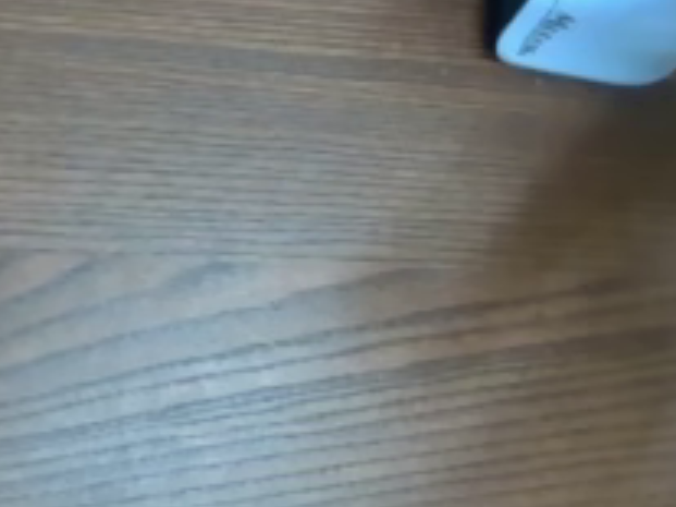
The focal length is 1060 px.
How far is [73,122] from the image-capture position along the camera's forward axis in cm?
42.1

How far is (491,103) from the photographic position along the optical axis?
0.488 meters

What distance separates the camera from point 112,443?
0.395 meters

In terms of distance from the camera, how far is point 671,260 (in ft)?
1.642

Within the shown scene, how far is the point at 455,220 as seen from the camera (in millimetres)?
467

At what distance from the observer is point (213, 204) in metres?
0.432

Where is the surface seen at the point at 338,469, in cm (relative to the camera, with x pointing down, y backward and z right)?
(8.7, -42.2, -0.1)

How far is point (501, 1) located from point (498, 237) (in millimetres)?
104

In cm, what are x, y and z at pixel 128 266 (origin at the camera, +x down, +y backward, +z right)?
(0.6, -41.4, -8.2)

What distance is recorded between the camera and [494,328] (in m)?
0.461

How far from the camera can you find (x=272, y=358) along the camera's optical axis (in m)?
0.424

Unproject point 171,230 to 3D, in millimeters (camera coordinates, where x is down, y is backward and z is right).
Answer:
(-9, -423, -67)

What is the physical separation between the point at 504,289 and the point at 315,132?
4.19 inches

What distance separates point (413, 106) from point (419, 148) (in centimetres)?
1.9

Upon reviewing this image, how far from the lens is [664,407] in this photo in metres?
0.480
